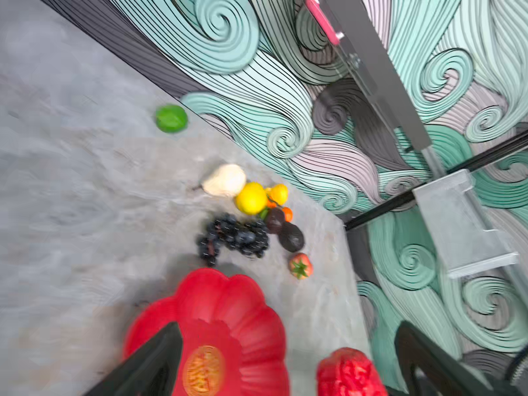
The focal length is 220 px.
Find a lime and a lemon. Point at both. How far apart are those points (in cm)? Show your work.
Lime: pixel (171, 113), depth: about 44.3 cm
Lemon: pixel (252, 197), depth: about 50.6 cm
Difference in the image plane: about 21.7 cm
Depth difference = 50.6 - 44.3 = 6.3 cm
Distance = sqrt(difference in the image plane^2 + depth difference^2) = sqrt(21.7^2 + 6.3^2) = 22.6 cm
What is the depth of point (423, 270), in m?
0.718
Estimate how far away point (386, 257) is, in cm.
80.8
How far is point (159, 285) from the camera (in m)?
0.328
